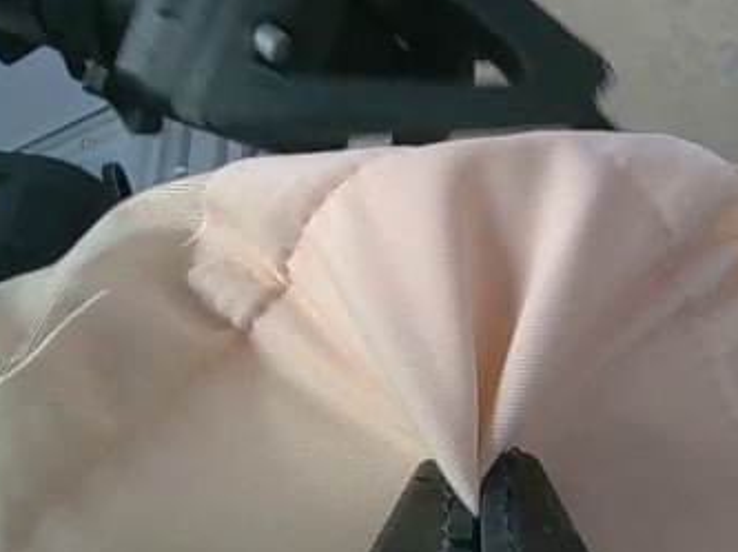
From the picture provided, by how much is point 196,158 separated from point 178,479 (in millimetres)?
468

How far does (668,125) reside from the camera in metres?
0.407

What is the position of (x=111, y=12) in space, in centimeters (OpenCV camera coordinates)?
(-6.2, -6.4, 21.3)

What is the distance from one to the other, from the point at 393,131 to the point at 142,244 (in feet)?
0.160

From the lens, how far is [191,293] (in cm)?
14.8

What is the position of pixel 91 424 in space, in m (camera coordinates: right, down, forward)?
(-0.042, 0.023, 0.142)

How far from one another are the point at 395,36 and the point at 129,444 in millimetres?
102

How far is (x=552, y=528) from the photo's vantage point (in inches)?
2.96

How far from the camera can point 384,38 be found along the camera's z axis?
7.45 inches

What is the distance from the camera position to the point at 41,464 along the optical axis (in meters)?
0.139

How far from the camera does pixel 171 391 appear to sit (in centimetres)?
14.5

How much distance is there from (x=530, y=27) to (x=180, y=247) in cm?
7.6

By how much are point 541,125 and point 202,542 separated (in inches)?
3.61

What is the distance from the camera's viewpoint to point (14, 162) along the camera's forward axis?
1.195ft

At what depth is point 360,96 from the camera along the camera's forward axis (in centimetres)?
16.3

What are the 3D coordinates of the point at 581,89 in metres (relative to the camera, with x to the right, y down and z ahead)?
(0.041, -0.036, 0.161)

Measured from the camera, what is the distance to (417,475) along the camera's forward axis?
8.8cm

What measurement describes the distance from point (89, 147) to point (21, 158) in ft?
0.995
